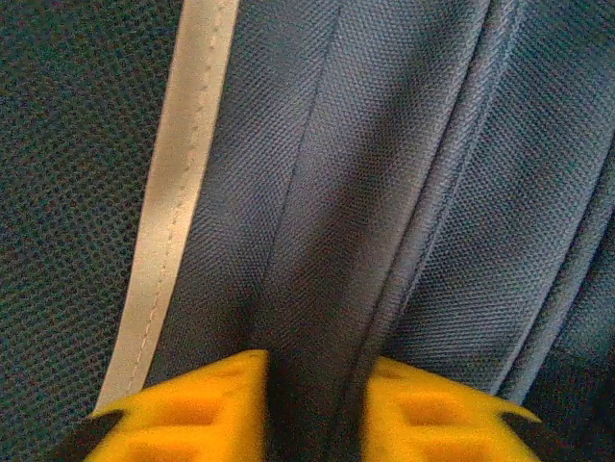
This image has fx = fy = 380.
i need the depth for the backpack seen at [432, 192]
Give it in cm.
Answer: 7.3 centimeters
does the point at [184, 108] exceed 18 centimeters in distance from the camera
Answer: no
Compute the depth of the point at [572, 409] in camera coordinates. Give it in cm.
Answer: 8.3 centimeters
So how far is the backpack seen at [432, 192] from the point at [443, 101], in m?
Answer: 0.017 meters
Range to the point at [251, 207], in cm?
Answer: 8.9 centimeters
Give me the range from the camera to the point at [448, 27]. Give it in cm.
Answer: 7.1 centimeters
